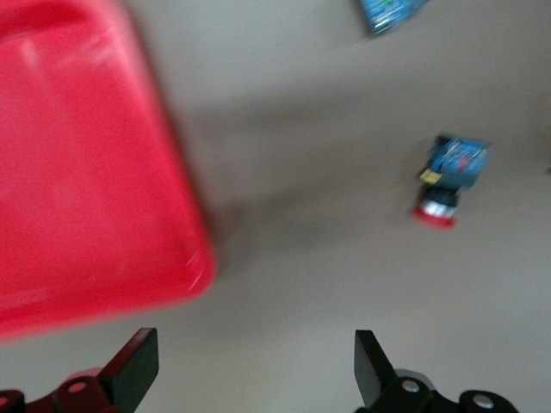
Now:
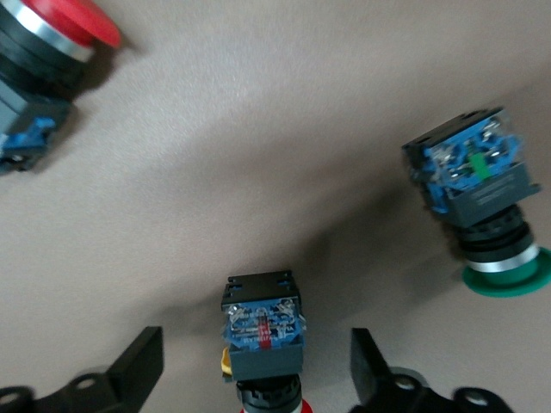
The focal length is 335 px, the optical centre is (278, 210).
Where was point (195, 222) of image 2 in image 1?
[442, 89]
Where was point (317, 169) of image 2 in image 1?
[517, 79]
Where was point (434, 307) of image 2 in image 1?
[531, 180]
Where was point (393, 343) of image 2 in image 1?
[500, 194]
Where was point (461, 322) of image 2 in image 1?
[539, 193]
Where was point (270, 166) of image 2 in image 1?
[496, 69]
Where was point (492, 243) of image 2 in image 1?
moved
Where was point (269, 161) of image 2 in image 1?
[496, 66]
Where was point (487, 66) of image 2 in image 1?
out of view
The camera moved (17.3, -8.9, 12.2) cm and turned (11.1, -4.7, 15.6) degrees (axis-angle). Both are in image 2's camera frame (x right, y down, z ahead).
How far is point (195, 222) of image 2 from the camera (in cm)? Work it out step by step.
Same point in image 1: (442, 89)
Lens distortion: small
With the camera's turn undone = (442, 89) rotated by (-11.1, 4.7, -15.6) degrees = (436, 113)
Parallax in x = 436 − 195 = 241 px
Pixels from centre = 436 − 278 = 158 px
Depth = (focal length × move right − pixels from centre × move ahead) / parallax = (335 × 17.3 − 158 × 12.2) / 241 = (5795.5 − 1927.6) / 241 = 3867.9 / 241 = 16.0 cm
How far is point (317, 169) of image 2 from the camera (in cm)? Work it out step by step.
Same point in image 1: (517, 79)
Lens distortion: small
With the camera's turn undone = (517, 79) rotated by (-11.1, 4.7, -15.6) degrees = (505, 83)
Parallax in x = 505 − 317 = 188 px
Pixels from centre = 505 − 278 = 227 px
Depth = (focal length × move right − pixels from centre × move ahead) / parallax = (335 × 17.3 − 227 × 12.2) / 188 = (5795.5 − 2769.4) / 188 = 3026.1 / 188 = 16.1 cm
